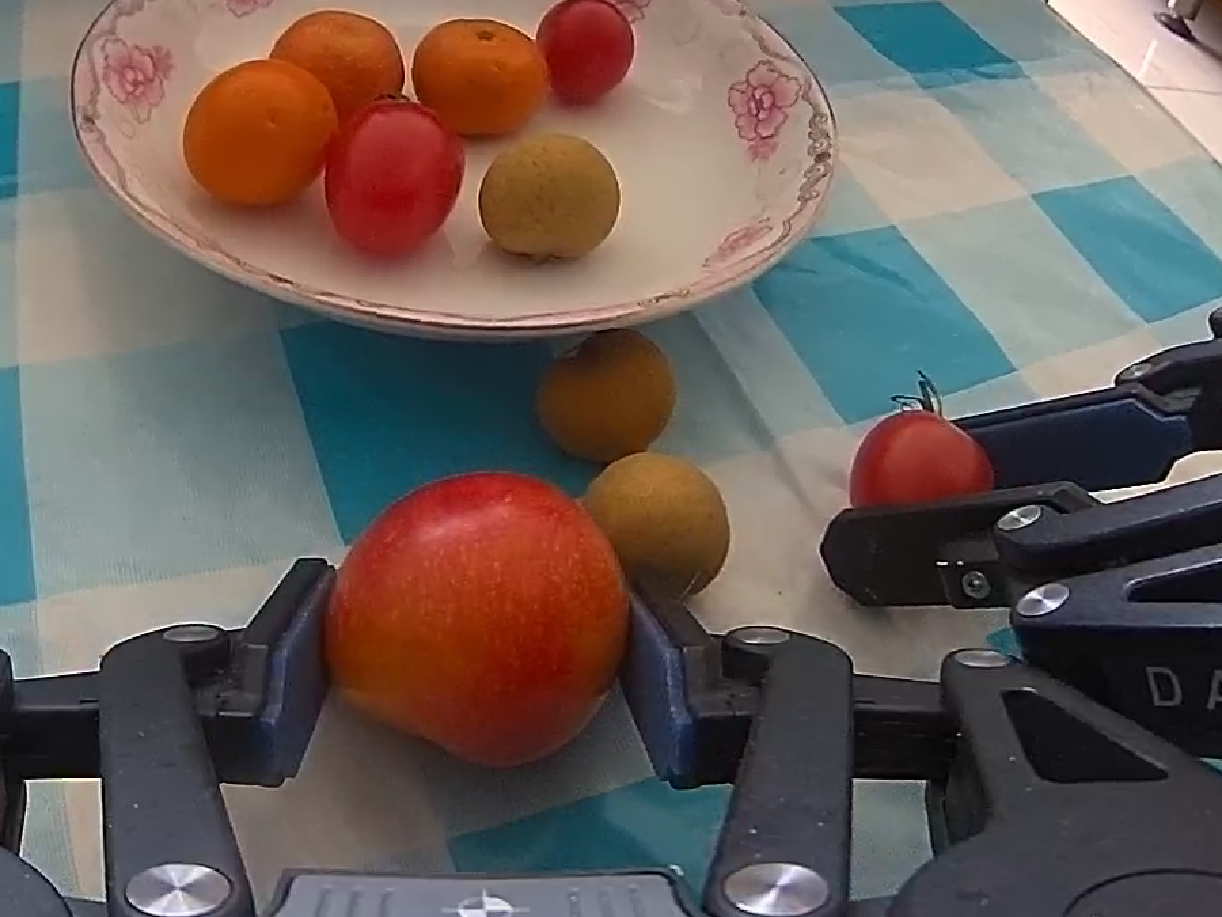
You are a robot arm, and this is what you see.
(1) The flowered plate @ [716, 133] is fixed. To meet it, should the large red fruit @ [482, 605] go farther from the camera or closer to the camera? Reply with one of those two words.
Solution: farther
(2) The large red fruit @ [482, 605] is the destination. Which way should the flowered plate @ [716, 133] be pushed: left or right?
Solution: left
(3) Is the large red fruit @ [482, 605] broader than 90 mm? Reply YES or NO.
Solution: NO
(4) Which way, up or down in the image, would the flowered plate @ [716, 133] have to slide to end up at the large red fruit @ [482, 605]?
Solution: down
